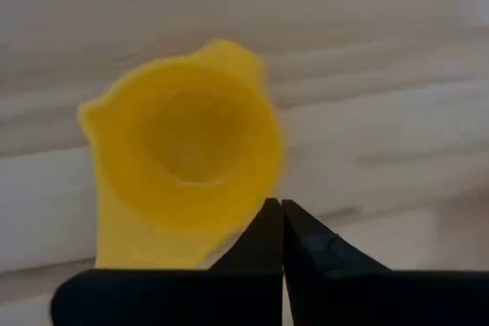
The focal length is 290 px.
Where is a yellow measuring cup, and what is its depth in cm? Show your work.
Pixel: (180, 126)
Edge pixels: (94, 167), (281, 145)
Span in the image = √((281 - 94)² + (167 - 145)²) = 188 px
Actual span ≈ 8.6 cm
Distance = focal length × actual span / span in the image = 290 × 8.6 / 188 = 13.3 cm
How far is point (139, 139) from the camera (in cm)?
13.4
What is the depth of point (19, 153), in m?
0.124
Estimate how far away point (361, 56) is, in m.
0.146
